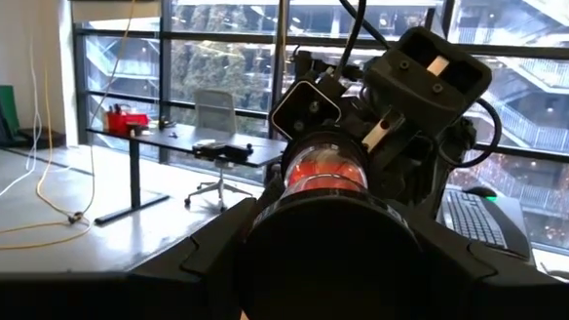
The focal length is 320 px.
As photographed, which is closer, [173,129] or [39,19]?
[173,129]

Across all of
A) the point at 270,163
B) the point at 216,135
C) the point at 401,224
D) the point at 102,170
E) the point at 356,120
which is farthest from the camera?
the point at 102,170

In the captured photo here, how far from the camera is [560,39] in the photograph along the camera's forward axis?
102.72 inches

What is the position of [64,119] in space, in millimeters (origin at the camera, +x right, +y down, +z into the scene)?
(-3108, -571, 4456)

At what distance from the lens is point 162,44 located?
3.980 m

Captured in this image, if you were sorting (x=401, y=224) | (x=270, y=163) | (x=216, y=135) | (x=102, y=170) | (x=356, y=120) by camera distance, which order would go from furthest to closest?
(x=102, y=170), (x=216, y=135), (x=270, y=163), (x=356, y=120), (x=401, y=224)

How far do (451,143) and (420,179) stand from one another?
0.226m

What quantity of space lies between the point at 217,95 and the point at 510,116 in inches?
106.92

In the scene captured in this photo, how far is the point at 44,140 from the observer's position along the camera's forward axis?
4.424m

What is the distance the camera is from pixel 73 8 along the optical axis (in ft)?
13.965

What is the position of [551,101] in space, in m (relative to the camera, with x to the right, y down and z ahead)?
(2.389, -0.517, 2.753)

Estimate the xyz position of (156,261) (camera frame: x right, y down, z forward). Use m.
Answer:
(-0.025, 0.020, 0.062)

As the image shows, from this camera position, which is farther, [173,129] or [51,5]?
[51,5]

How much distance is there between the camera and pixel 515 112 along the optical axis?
2.863 meters

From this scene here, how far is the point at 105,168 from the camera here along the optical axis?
12.376 ft

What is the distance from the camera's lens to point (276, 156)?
80.16 inches

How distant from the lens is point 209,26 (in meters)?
3.735

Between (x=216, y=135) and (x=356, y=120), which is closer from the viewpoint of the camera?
(x=356, y=120)

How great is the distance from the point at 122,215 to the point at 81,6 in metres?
3.217

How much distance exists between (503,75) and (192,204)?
316.2 cm

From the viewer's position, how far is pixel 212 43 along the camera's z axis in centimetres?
375.1

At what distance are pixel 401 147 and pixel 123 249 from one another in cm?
247.6

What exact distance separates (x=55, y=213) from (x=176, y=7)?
268.3 centimetres
